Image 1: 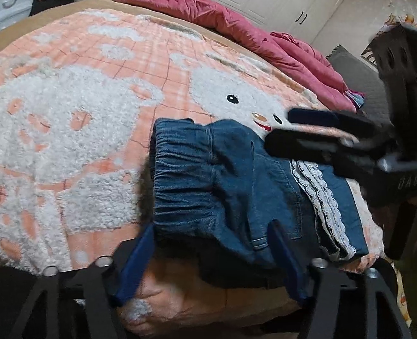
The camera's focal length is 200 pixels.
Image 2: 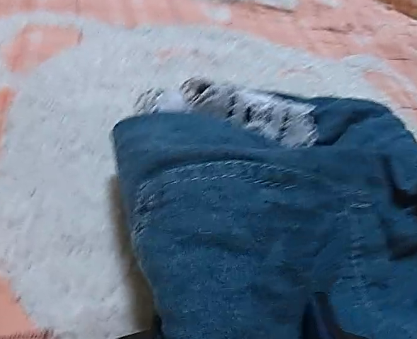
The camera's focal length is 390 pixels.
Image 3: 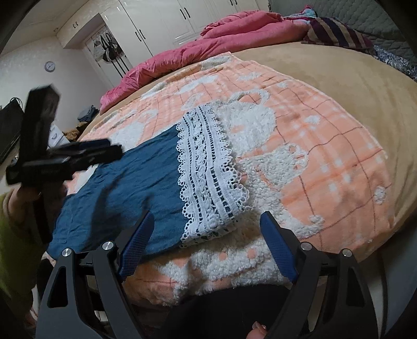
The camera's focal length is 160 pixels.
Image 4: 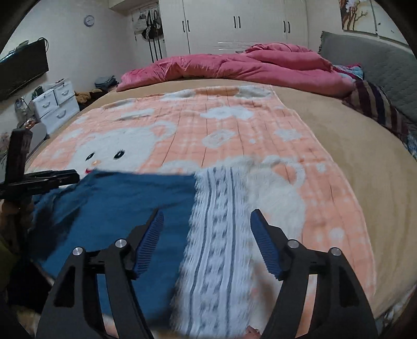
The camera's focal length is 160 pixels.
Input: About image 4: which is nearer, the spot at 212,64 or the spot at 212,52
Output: The spot at 212,64.
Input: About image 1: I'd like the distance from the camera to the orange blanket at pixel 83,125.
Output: Approximately 6.1 in.
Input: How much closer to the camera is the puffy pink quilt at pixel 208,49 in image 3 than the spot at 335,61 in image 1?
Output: 36.1 in.
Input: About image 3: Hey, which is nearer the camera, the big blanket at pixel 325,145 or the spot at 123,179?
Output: The big blanket at pixel 325,145.
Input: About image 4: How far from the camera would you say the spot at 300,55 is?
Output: Approximately 25.5 in.
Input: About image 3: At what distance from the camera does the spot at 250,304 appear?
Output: Approximately 3.6 in.
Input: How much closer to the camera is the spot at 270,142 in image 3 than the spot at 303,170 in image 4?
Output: 2.4 in.
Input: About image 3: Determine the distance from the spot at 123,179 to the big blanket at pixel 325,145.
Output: Approximately 11.5 in.
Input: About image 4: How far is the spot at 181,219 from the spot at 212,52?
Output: Approximately 105.5 in.
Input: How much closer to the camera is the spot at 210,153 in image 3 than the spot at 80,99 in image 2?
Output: 1.2 in.
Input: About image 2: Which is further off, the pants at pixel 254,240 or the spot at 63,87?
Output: The spot at 63,87.
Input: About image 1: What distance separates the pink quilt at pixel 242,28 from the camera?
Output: Approximately 33.1 in.
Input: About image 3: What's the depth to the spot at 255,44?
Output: Approximately 24.3 in.
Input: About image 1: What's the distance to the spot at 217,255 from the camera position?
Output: Approximately 4.5 in.
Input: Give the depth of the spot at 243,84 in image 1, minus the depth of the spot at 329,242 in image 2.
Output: 12.2 in.
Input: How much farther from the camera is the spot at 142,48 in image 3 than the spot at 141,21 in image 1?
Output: 56.1 in.
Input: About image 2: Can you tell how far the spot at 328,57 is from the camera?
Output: Approximately 12.0 in.
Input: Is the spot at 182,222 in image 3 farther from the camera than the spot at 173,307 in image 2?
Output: Yes.
